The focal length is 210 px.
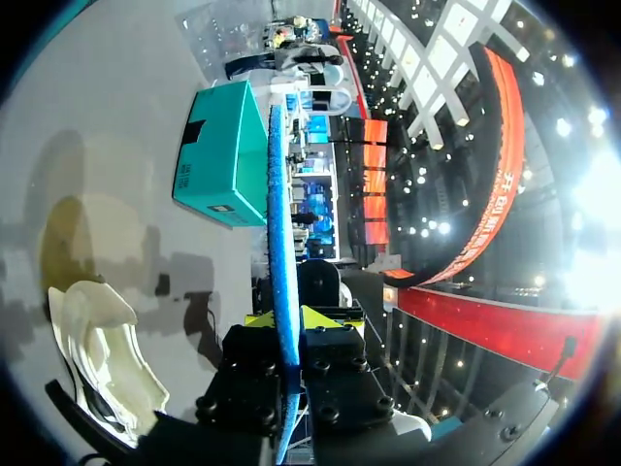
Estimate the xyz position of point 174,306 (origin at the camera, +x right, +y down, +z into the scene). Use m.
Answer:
(-0.261, 0.149, 0.335)

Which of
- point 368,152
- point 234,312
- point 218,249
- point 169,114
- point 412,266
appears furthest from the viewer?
point 368,152

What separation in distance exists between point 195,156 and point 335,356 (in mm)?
426

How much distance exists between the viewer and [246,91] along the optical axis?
0.41 meters

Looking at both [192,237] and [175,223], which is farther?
[192,237]

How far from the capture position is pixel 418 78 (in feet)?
13.14

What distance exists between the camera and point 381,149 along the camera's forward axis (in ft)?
22.57

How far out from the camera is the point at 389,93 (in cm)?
600.0

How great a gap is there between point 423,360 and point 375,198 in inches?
231.11

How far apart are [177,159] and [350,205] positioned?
7027 mm

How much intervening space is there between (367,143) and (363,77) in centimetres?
320.4

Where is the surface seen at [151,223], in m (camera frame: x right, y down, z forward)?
(-0.268, -0.015, 0.291)

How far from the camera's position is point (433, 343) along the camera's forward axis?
4.51 meters

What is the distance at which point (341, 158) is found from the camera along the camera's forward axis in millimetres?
7009

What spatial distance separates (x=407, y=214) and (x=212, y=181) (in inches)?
276.21

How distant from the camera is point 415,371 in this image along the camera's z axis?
4.93m

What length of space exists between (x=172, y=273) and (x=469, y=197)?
538.7 cm

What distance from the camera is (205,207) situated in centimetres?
43.2

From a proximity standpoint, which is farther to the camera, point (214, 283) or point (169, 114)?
point (214, 283)

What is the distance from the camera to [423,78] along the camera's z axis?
382.5 centimetres

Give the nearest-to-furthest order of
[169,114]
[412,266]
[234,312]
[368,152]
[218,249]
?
[169,114]
[218,249]
[234,312]
[412,266]
[368,152]

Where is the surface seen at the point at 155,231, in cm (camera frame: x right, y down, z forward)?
(-26.7, -0.2, 30.1)

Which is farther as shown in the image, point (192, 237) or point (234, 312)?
point (234, 312)
